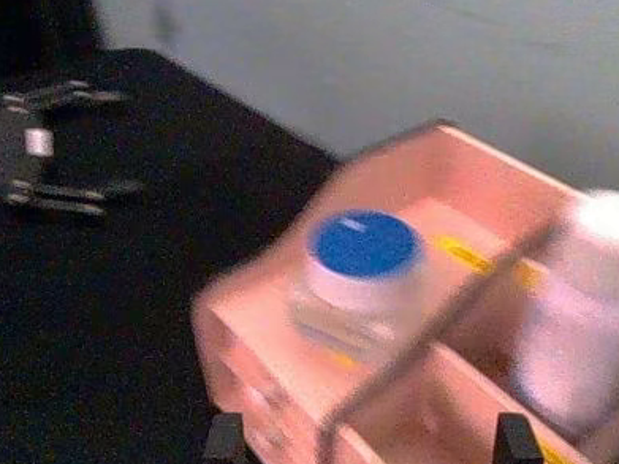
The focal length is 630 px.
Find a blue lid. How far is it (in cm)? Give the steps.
Position in the image: (356, 243)
Opposite edges: (309, 244), (418, 244)
Apparent size = 418 - 309 = 109 px
Physical size ~ 5.1 cm
Distance = focal length * physical size / apparent size = 630 * 5.1 / 109 = 29.5 cm
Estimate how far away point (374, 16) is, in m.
0.51
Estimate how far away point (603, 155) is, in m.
0.40
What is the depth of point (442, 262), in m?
0.37
